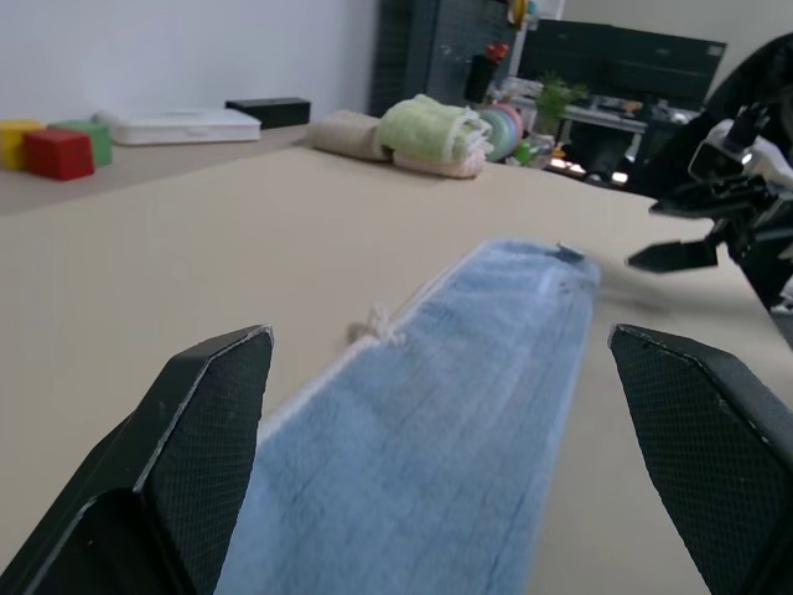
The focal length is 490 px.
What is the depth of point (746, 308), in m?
0.423
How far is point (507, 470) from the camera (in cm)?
20.8
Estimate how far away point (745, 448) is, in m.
0.064
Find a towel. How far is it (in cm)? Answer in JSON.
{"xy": [400, 477], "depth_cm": 19.4}
